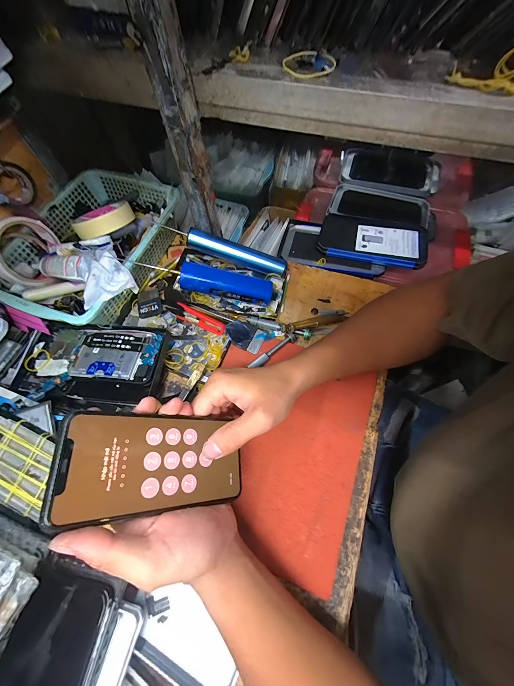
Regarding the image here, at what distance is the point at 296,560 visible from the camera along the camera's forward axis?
278 millimetres

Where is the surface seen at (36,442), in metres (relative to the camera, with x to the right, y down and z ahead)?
(-0.225, 0.102, 0.273)

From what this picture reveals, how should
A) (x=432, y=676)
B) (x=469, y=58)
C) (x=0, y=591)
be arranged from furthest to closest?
1. (x=432, y=676)
2. (x=469, y=58)
3. (x=0, y=591)

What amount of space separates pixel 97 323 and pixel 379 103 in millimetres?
407

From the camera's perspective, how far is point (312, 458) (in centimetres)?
31.9

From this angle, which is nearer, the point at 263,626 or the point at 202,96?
the point at 263,626

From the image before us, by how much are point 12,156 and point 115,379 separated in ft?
1.12

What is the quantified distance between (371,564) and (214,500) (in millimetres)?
299

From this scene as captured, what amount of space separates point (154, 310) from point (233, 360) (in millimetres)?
147

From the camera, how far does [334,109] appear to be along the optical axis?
251 millimetres

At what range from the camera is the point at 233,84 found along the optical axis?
0.853 feet

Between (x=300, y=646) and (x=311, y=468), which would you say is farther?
(x=311, y=468)

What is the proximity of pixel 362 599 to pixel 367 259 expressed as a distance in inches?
18.81

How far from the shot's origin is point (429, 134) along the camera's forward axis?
24.4cm

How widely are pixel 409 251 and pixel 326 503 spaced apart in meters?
0.40

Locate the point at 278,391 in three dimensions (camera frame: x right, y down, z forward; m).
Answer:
(0.021, 0.048, 0.264)

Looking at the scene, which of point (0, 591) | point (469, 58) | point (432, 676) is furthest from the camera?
point (432, 676)

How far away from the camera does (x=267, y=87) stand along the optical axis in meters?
0.25

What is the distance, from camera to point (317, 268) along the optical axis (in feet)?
1.45

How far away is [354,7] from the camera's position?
0.23 m

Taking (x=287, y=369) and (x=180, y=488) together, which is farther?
(x=287, y=369)

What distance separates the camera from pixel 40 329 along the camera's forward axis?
1.182 ft

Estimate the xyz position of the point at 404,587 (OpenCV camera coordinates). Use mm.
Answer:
(194, 322, 351)
